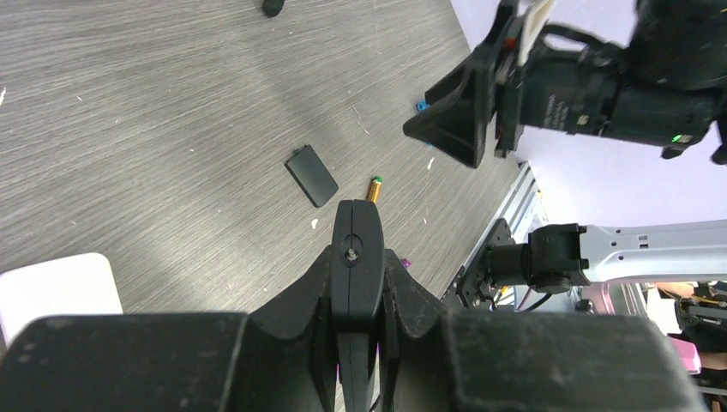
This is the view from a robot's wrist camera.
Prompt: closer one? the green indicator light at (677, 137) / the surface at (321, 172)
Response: green indicator light at (677, 137)

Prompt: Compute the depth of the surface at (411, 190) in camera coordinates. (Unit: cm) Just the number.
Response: 49.2

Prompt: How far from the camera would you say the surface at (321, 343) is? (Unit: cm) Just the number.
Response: 7.6

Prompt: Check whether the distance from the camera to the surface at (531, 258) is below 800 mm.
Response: Yes

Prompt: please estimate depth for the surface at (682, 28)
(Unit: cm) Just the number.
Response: 18.3

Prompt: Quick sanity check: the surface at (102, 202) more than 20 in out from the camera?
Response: No

